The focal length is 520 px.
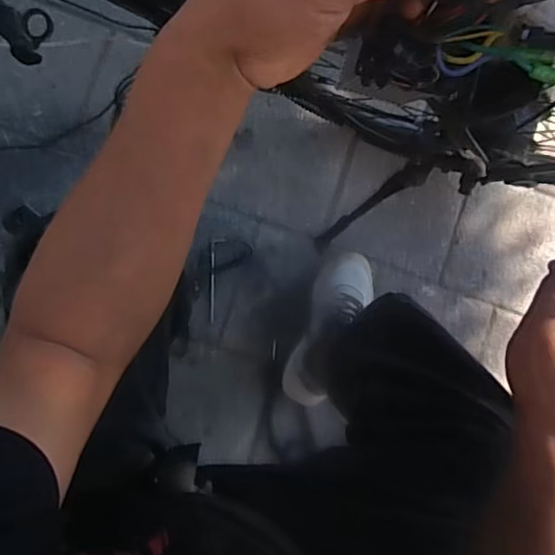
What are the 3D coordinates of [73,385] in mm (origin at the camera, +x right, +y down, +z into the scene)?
(-122, 64, 302)

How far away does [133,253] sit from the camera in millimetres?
303

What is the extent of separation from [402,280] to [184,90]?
72.9 centimetres

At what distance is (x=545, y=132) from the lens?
0.655 metres

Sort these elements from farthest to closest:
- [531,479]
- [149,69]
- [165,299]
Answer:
[531,479] > [165,299] > [149,69]

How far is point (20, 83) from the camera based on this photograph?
76.9cm

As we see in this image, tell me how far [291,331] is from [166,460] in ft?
1.436

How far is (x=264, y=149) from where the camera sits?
0.870m

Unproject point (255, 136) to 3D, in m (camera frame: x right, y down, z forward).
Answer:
(-0.038, -0.239, 0.869)

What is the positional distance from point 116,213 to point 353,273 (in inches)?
23.89

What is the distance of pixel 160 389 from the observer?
1.555 feet

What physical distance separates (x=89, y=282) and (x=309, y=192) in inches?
24.51

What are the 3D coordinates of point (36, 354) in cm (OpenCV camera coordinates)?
(-14.4, 4.6, 29.9)

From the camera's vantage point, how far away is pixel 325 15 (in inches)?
9.17

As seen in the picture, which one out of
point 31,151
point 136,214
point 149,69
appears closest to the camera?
point 149,69

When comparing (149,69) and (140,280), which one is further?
(140,280)

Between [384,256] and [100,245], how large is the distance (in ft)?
2.302

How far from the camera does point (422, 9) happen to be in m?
0.259

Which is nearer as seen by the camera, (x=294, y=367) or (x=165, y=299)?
(x=165, y=299)

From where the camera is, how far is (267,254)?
2.893ft

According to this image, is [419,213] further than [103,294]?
Yes

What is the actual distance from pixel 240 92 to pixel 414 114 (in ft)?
1.261

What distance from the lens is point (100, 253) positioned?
294mm
